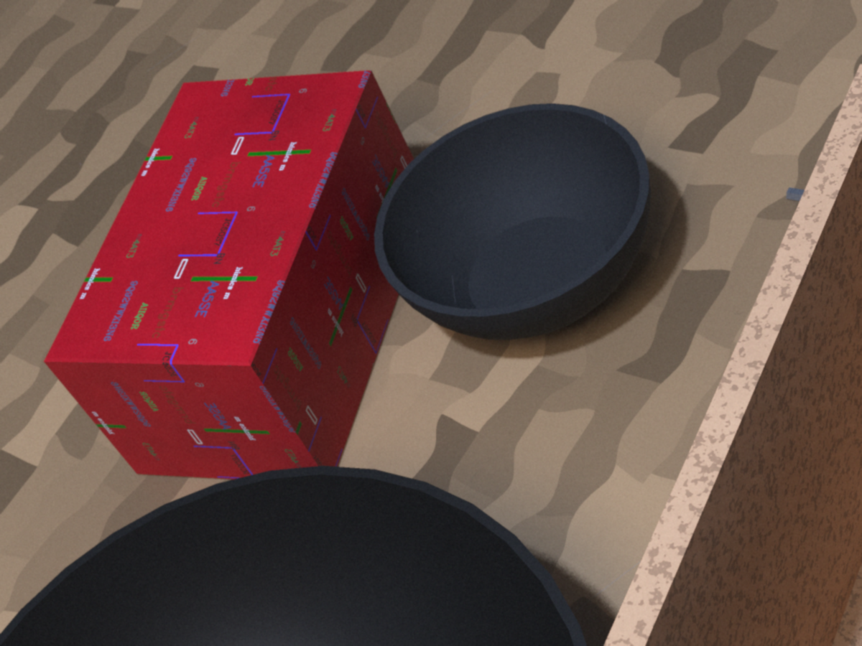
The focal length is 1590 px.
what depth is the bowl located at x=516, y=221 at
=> 567 mm
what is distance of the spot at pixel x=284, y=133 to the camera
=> 541 mm
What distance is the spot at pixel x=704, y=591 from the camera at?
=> 337 mm
